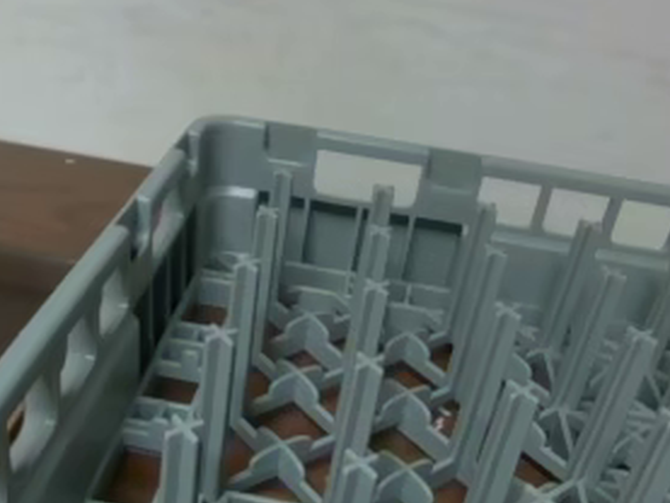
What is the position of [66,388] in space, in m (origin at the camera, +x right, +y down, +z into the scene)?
(-0.096, 0.049, 0.272)

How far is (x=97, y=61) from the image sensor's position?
1.935 feet

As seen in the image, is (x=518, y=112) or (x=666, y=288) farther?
(x=518, y=112)

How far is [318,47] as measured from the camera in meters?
0.57

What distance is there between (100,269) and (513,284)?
268mm

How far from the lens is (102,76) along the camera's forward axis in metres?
0.59

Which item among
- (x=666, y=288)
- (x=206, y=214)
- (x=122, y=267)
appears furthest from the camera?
(x=206, y=214)

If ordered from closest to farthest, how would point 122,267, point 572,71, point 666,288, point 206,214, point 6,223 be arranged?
point 122,267 → point 666,288 → point 206,214 → point 6,223 → point 572,71

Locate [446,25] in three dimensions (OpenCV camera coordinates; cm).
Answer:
(7.4, -15.3, 55.2)

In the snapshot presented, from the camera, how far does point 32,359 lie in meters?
0.23

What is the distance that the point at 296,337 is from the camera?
0.42m

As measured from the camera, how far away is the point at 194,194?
43.0cm

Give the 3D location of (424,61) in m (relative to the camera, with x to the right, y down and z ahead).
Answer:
(0.061, -0.132, 0.564)

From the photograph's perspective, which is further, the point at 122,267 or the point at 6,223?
the point at 6,223

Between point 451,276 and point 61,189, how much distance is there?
0.29 m

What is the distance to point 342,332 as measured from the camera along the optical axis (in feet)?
1.41

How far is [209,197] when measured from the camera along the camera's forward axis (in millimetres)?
457

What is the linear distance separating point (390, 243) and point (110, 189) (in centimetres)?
23.1

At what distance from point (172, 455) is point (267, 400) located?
0.14 meters

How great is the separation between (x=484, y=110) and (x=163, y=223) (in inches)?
11.10

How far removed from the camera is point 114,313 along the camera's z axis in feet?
1.03

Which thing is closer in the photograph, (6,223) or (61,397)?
(61,397)

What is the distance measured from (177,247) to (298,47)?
0.733 ft
